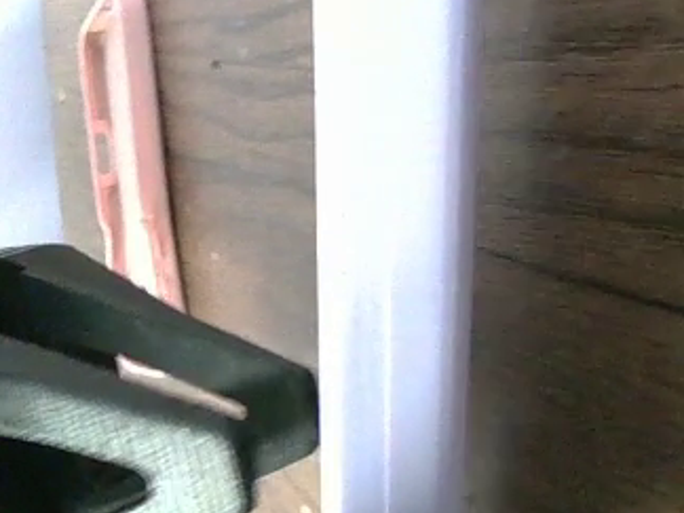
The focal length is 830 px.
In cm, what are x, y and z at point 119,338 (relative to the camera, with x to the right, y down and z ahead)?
(-4.2, 1.6, 15.6)

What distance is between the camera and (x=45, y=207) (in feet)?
2.112

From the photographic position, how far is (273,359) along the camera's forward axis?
14.5 centimetres

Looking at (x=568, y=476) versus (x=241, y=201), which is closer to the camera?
(x=568, y=476)

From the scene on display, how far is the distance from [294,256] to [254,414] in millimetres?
76

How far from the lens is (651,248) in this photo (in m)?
0.106

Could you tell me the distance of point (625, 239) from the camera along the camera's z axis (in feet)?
0.361

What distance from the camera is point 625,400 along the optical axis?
0.369ft

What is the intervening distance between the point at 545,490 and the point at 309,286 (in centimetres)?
9.3

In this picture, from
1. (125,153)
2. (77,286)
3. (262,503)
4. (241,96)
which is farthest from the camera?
(125,153)

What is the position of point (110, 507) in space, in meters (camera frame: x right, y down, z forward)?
(-0.037, 0.040, 0.131)

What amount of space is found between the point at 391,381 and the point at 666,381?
0.060 metres

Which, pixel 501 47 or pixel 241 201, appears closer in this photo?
pixel 501 47

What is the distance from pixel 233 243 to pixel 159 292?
7.0 cm

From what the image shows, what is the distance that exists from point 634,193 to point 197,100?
193mm

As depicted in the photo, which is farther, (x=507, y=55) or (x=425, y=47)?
(x=507, y=55)

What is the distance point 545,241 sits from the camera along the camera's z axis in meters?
0.125

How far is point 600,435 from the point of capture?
11.8cm

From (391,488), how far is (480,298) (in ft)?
0.272

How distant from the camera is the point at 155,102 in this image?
1.047 feet

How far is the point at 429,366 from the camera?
60 mm

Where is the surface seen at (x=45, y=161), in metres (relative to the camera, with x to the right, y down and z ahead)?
(-0.224, -0.071, 0.638)

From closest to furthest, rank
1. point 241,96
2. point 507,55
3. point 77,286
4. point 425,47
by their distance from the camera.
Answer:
point 425,47, point 507,55, point 77,286, point 241,96
